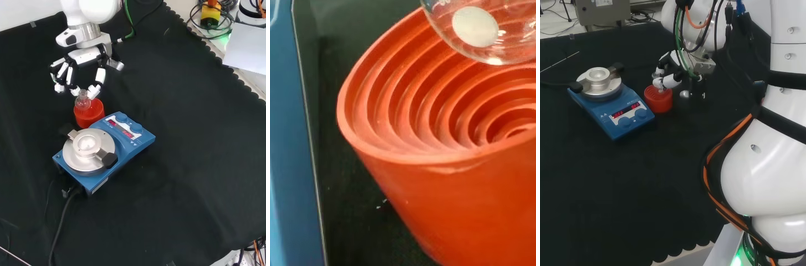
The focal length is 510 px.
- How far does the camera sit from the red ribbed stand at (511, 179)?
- ~0.116 m
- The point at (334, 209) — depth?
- ~0.201 m
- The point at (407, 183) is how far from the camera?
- ~0.129 m
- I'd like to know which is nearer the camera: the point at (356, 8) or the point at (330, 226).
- The point at (330, 226)
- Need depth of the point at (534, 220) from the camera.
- ~0.125 m
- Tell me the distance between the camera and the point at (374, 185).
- ~0.201 m
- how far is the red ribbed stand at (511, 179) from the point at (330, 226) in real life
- ~0.097 m
